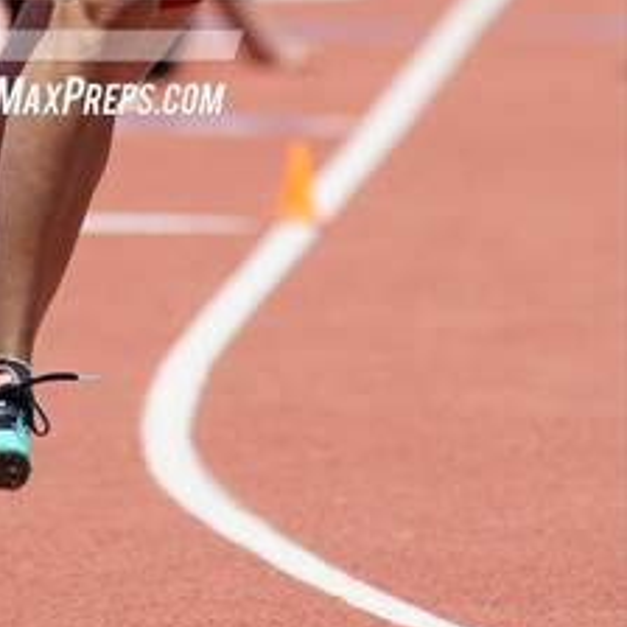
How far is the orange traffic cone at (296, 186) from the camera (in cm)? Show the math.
Edge pixels: (297, 141), (296, 222)
Actual size ≈ 18.2 cm
Size in the image = √((297 - 296)² + (222 - 141)²) = 81 px
Focal length ≈ 4750 px
Depth = focal length · actual size / size in the image = 4750 · 18.2 / 81 = 1067.3 cm
